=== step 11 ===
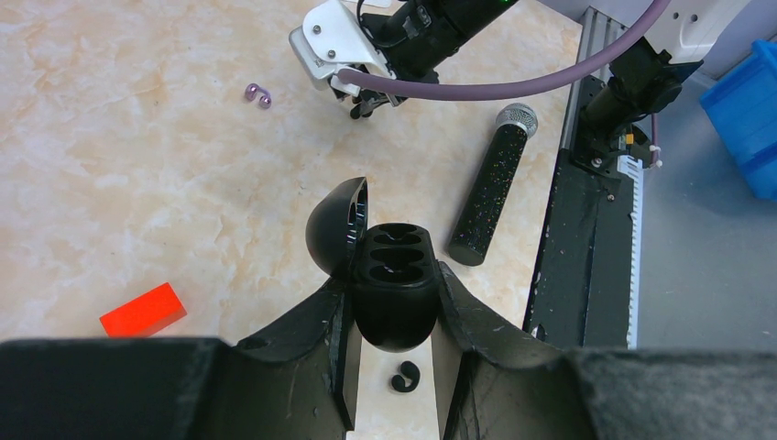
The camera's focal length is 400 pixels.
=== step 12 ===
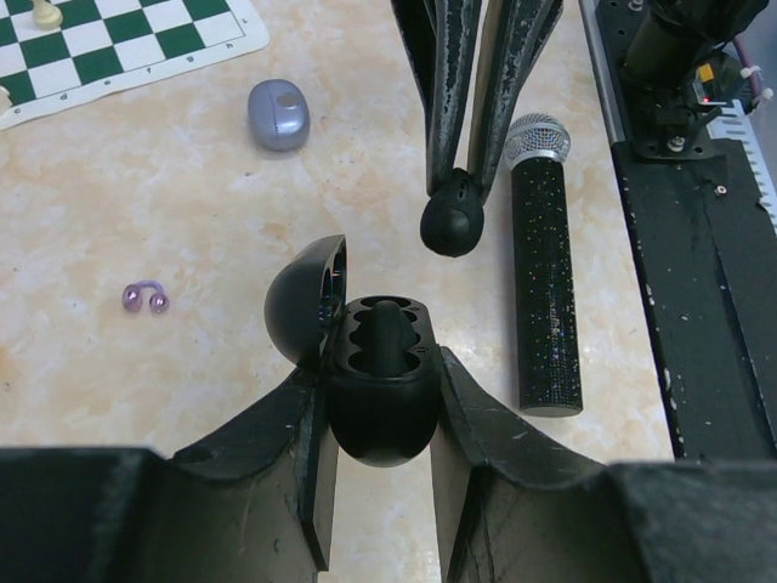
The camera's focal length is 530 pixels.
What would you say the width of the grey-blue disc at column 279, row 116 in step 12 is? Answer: About 4.8 cm.
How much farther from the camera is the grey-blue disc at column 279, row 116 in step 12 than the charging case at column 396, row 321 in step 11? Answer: 31.3 cm.
